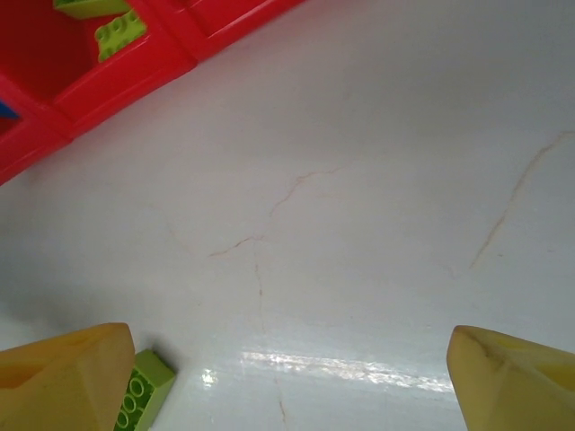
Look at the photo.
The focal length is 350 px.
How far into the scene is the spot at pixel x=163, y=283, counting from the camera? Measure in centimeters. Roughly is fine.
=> 26 centimeters
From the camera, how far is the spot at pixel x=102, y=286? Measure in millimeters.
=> 290 millimeters
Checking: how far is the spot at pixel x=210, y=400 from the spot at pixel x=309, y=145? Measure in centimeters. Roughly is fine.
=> 19 centimeters
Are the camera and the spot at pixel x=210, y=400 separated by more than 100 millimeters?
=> Yes
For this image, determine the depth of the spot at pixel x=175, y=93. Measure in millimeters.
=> 249 millimeters
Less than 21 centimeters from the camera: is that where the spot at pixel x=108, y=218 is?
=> No
